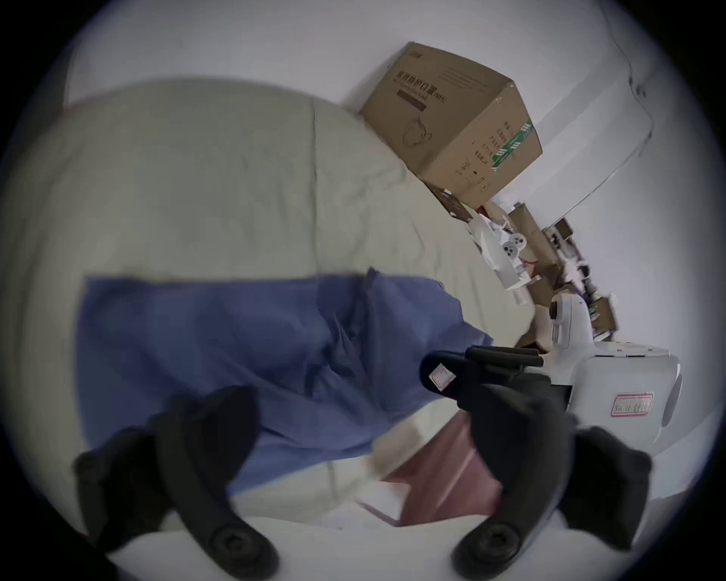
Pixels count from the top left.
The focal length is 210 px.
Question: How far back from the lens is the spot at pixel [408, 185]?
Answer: 54.1 cm

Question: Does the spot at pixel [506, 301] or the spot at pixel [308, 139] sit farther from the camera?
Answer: The spot at pixel [506, 301]

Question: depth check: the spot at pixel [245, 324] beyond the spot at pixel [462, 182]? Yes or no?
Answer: No

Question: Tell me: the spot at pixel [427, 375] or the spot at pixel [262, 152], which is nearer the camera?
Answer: The spot at pixel [427, 375]

